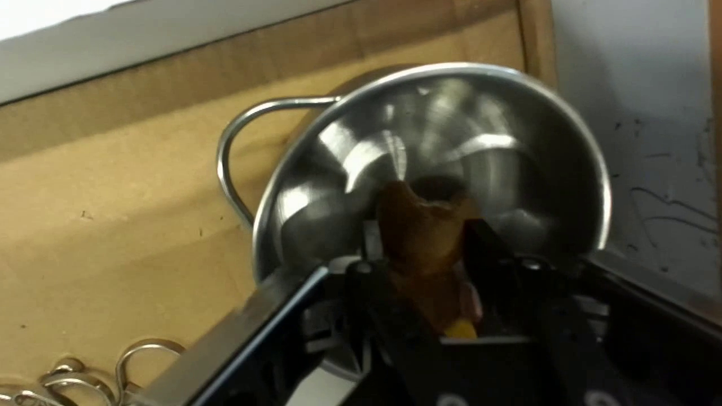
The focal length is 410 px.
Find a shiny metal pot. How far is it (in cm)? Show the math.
Position in the image: (452, 127)
Opposite edges: (220, 182), (600, 152)
Size in pixels = √((600 - 220)² + (182 - 152)²) = 381 px
Physical size ≈ 14.2 cm
Distance = focal length × physical size / size in pixels = 410 × 14.2 / 381 = 15.3 cm
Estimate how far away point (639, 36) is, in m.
0.119
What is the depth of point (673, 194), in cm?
12.5
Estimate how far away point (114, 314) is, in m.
0.186
